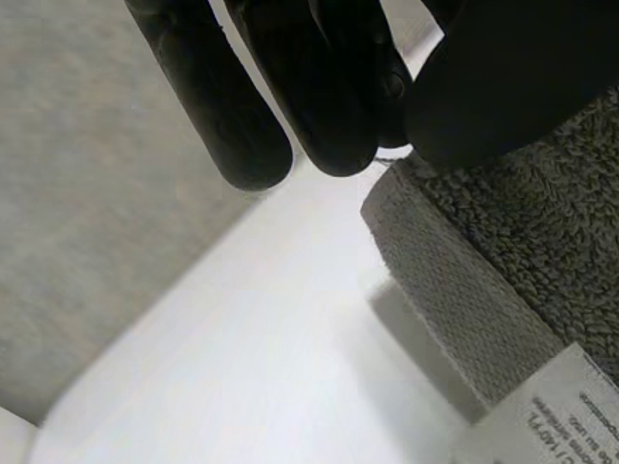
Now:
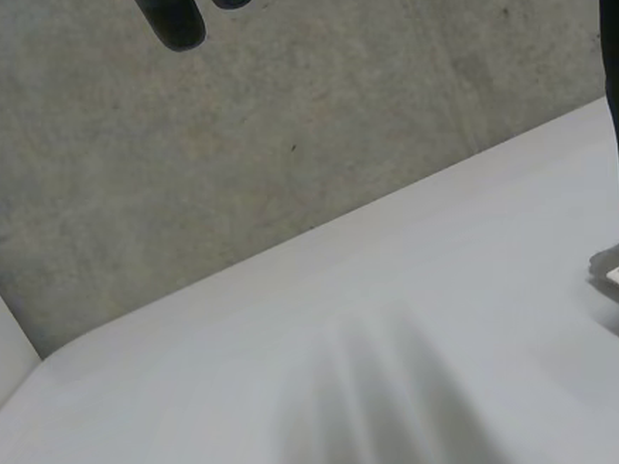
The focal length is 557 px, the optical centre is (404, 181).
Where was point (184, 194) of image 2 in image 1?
[119, 206]
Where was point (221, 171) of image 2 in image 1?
[149, 168]
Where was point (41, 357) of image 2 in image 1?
[36, 424]
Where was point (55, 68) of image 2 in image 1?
out of view
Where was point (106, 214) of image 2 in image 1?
[42, 256]
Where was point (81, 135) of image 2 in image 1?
out of view
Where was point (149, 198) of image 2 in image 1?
[83, 224]
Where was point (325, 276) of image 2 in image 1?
[304, 236]
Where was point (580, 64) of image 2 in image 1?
out of view
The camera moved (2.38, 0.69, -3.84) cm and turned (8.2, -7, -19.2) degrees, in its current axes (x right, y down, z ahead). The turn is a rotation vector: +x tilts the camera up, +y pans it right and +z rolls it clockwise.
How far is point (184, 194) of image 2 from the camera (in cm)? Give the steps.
In image 1: (119, 206)
Lens distortion: small
Without the rotation = (119, 206) rotated by (-8.2, 7, 19.2) degrees = (192, 202)
Parallax in x = 192 - 184 = 8 px, too small to triangulate
Depth by eye ~ 64.3 cm
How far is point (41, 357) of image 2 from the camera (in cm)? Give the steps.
In image 1: (36, 424)
Lens distortion: small
Without the rotation = (36, 424) rotated by (-8.2, 7, 19.2) degrees = (40, 375)
Parallax in y = 375 - 357 = 18 px
Pixels from centre = 375 - 181 = 194 px
Depth = (focal length * move down - pixels from centre * move ahead) / parallax = (557 * 0.69 - 194 * (-3.84)) / 18 = (384.33 - (-744.96)) / 18 = 1129.29 / 18 = 62.7 cm
